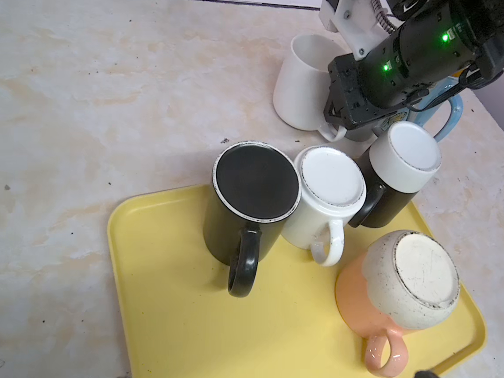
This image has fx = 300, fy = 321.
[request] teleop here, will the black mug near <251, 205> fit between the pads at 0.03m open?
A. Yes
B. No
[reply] B. No
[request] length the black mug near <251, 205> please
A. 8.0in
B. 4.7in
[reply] B. 4.7in
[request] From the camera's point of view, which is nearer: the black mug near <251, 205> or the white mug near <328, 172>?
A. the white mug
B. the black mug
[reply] B. the black mug
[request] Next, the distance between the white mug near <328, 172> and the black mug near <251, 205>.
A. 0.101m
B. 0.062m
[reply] A. 0.101m
